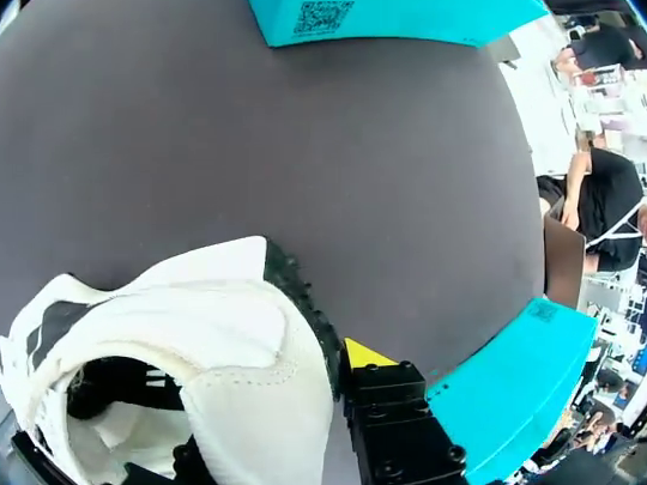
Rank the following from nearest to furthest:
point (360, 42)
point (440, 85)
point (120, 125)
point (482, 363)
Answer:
1. point (120, 125)
2. point (360, 42)
3. point (440, 85)
4. point (482, 363)

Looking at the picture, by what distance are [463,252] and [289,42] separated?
0.271 m

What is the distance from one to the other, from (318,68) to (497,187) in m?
0.245

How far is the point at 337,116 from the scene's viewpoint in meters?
0.194

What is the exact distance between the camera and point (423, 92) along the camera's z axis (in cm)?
21.2

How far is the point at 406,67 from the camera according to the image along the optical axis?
0.668ft

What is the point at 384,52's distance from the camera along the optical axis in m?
0.196

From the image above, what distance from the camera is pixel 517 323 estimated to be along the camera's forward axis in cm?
28.5

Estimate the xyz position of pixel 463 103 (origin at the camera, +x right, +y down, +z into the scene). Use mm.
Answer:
(161, -161, 226)

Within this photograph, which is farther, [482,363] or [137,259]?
[482,363]

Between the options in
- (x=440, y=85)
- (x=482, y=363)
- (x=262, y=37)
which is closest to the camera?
(x=262, y=37)

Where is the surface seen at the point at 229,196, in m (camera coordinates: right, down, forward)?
(-0.072, -0.035, 0.182)

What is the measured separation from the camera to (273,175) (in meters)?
0.188

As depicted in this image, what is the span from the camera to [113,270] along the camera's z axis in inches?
6.34

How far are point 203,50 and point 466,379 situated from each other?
1.493 ft

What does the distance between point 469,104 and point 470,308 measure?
24.5 centimetres

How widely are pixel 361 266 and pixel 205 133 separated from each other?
0.171m

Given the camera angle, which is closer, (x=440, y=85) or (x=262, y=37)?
(x=262, y=37)

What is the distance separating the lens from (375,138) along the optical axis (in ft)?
0.672

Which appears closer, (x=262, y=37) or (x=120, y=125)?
(x=120, y=125)

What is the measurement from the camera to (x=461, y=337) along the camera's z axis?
267 millimetres

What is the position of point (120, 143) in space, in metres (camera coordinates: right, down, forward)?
(-0.170, -0.085, 0.149)

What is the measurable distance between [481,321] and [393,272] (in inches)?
6.62
